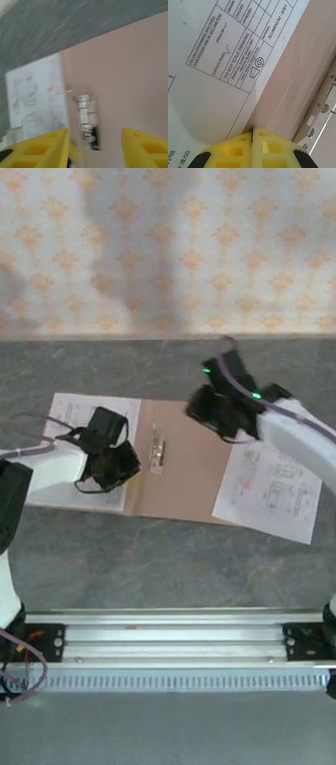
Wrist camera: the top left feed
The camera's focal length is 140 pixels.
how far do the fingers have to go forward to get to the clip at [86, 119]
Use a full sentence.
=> The remaining forward travel before the fingers are even with the clip at [86, 119] is 5.4 inches.
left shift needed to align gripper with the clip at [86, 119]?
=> yep
